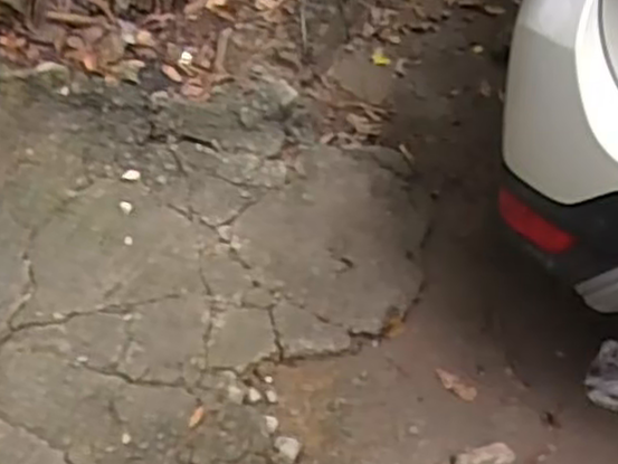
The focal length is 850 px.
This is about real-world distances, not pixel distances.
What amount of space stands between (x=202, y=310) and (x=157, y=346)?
128 millimetres

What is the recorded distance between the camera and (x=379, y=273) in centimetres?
186.6

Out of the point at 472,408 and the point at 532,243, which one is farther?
the point at 472,408

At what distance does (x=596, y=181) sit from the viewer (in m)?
1.17

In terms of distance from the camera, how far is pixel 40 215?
1712 mm

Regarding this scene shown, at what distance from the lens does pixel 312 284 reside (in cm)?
179.7

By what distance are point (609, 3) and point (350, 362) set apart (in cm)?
89.2

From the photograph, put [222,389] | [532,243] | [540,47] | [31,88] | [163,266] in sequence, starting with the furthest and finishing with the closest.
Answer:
[31,88]
[163,266]
[222,389]
[532,243]
[540,47]

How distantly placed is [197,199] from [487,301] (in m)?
0.68

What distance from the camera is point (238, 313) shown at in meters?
1.69

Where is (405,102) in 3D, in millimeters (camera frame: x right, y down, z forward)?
(275, -371, 2427)

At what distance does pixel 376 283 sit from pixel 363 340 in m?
0.16

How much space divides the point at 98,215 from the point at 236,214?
0.967ft

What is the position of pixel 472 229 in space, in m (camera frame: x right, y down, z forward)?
(0.393, -0.005, 2.037)

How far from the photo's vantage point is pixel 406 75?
2.52 m

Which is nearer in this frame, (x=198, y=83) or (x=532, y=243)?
(x=532, y=243)

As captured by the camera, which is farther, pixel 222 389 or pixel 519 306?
pixel 519 306

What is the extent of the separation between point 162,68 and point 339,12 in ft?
2.02

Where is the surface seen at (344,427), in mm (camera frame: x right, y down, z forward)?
(67, 368, 1593)

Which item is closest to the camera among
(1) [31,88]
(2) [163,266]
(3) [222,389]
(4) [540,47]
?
(4) [540,47]

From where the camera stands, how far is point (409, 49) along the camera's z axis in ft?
8.59

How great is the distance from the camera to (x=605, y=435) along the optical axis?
159.1cm

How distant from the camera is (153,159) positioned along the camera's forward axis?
1909mm
